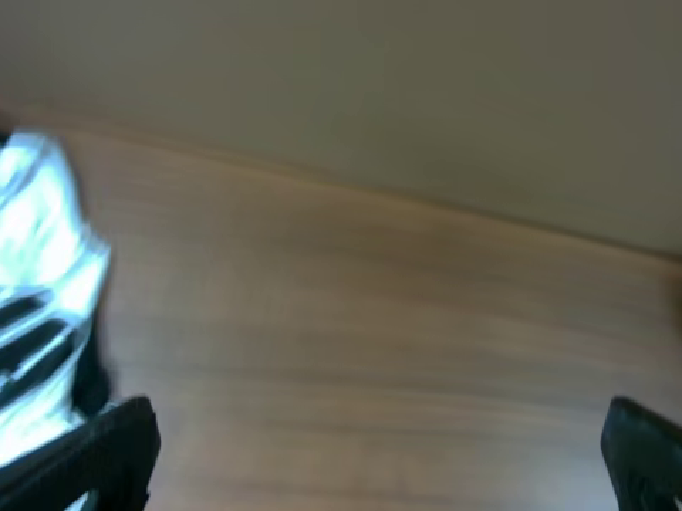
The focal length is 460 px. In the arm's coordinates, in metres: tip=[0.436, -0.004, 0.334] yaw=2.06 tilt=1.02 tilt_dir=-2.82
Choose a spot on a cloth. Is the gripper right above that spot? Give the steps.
Cloth: at (19, 254)
Spot straight below the gripper: (276, 504)
Offset right in the image ≈ -0.241 m
Offset up in the image ≈ 0.182 m
Image right, in the arm's axes = (cos(yaw), sin(yaw)) = (cos(2.06), sin(2.06)) = (-0.470, 0.883)
Image up, in the arm's axes = (-sin(yaw), cos(yaw)) = (-0.883, -0.470)
Move = offset right · image right + offset up · image up = -0.241 · (-0.470, 0.883) + 0.182 · (-0.883, -0.470) = (-0.047, -0.298) m
New position = tip + move = (0.436, -0.004) + (-0.047, -0.298) = (0.389, -0.302) m
Distance to move = √((-0.047)² + (-0.298)²) = 0.302 m
Lined up (within 0.02 m)? 0.302 ≥ 0.02, so no
